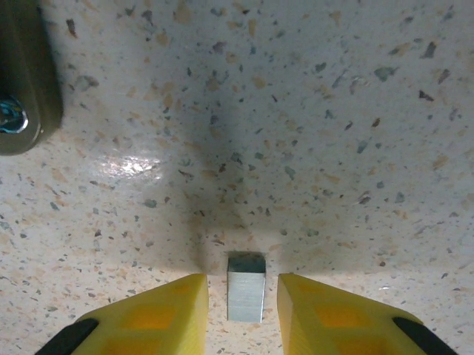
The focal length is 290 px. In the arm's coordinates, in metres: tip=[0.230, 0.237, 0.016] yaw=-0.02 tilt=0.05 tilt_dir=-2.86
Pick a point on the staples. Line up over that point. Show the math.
Staples: pixel (246, 296)
Spot straight below the gripper: (242, 279)
Error right in the picture ≈ 0.001 m
Error up in the picture ≈ -0.009 m
Picture right, in the arm's axes = (cos(yaw), sin(yaw)) = (cos(-0.02), sin(-0.02)) = (1.000, -0.020)
Picture up, in the arm's axes = (-sin(yaw), cos(yaw)) = (0.020, 1.000)
Move = error right · picture right + error up · picture up = 0.001 · (1.000, -0.020) + (-0.009) · (0.020, 1.000) = (0.001, -0.009) m
Goal = tip + move = (0.230, 0.237) + (0.001, -0.009) = (0.231, 0.228) m
Length of the move = √(0.001² + (-0.009)²) = 0.009 m
Lined up already (within 0.02 m)? 0.009 < 0.02, so yes
